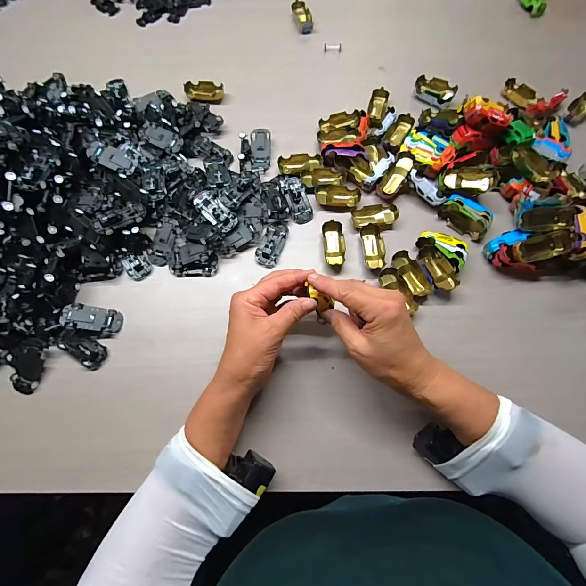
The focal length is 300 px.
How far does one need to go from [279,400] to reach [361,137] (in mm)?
389

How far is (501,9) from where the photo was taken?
22.57 inches

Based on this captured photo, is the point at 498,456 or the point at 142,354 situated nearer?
the point at 498,456

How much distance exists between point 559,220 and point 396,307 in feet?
0.983

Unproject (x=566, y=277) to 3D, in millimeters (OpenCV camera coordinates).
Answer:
(361, -20, 402)

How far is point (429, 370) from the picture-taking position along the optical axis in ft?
0.921

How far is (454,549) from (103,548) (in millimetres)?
298

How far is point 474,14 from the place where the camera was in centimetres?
57.8

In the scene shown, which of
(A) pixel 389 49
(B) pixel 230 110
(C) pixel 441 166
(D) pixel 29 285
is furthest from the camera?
(A) pixel 389 49

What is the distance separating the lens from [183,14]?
575 mm

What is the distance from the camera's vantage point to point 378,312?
0.270 metres

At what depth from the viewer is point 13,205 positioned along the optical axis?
1.193ft

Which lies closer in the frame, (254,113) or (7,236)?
(7,236)

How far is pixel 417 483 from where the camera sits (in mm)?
324

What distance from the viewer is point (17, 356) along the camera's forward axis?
1.223 feet

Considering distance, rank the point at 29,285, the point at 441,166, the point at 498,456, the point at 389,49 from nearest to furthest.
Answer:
1. the point at 498,456
2. the point at 29,285
3. the point at 441,166
4. the point at 389,49

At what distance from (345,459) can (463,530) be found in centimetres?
13.6

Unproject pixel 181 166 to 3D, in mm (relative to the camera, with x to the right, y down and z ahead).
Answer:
(-157, -179, 430)

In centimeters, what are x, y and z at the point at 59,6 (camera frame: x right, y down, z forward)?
(-44.8, -55.0, 58.5)

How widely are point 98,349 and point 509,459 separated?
17.64 inches

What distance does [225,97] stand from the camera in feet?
1.682

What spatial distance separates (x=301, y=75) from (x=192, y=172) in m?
0.280
